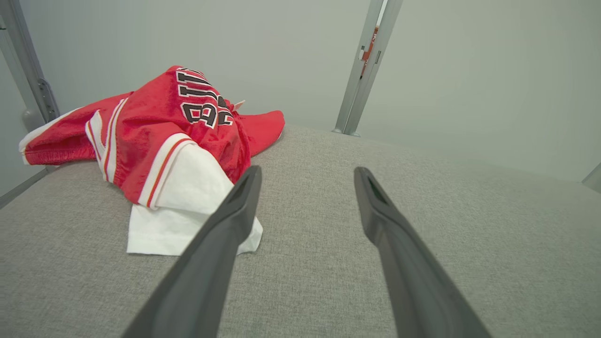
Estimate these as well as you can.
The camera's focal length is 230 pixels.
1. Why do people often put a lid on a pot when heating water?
A lid traps heat and steam, so the water boils sooner.
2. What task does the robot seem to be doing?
It seems to be handling clothing, perhaps getting ready to pick it up or fold it.
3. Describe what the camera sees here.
Two dark gripper fingers reach in over a grey, fabric-like surface with pale panels and metal rails behind it. On the left lies a crumpled heap of red and white fabric with striped trim and black-and-white lettering. The rest of the surface is mostly bare.
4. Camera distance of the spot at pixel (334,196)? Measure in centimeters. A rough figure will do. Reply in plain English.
Somewhere near 29 cm.
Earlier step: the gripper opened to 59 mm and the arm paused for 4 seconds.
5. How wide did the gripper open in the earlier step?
59 mm
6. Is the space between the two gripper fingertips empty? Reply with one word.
Yes
